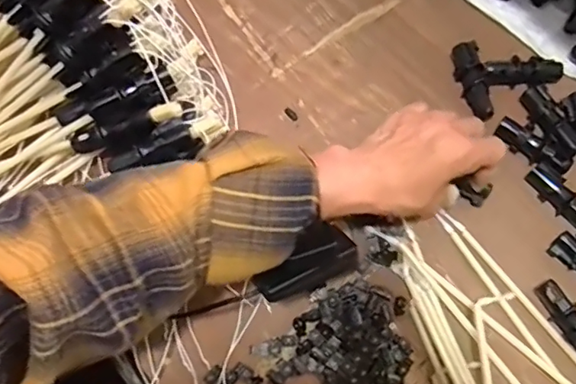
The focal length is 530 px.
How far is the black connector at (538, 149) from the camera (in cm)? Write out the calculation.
Edge pixels: (498, 124), (566, 172)
Actual size ~ 6.9 cm
Apparent size = sqrt((566 - 498)**2 + (172 - 124)**2) = 83 px
Depth = focal length * actual size / apparent size = 530 * 6.9 / 83 = 44.1 cm
